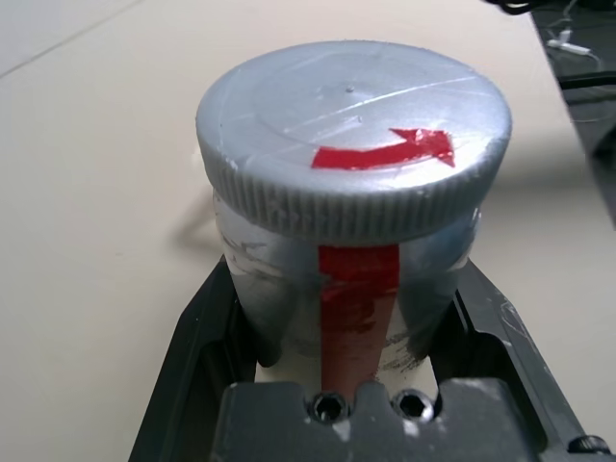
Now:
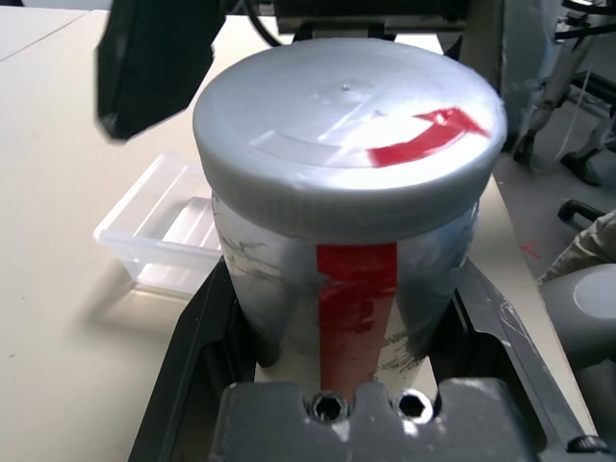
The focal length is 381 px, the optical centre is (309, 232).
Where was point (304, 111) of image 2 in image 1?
moved
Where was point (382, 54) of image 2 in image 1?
moved
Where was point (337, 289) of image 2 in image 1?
on the gripper
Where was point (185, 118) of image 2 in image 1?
hidden
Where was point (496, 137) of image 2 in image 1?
on the gripper
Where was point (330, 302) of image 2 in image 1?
on the gripper
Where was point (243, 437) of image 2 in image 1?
on the gripper
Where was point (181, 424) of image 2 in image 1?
on the gripper
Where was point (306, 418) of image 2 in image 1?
on the gripper
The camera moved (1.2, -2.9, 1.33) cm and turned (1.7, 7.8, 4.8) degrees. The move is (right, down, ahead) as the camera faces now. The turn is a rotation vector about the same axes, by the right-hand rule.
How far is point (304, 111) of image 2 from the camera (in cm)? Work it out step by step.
Match in image 1: it moved, so can't triangulate
Depth ≈ 6.5 cm
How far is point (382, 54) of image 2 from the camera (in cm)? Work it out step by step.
Match in image 1: it moved, so can't triangulate
Depth ≈ 7.9 cm
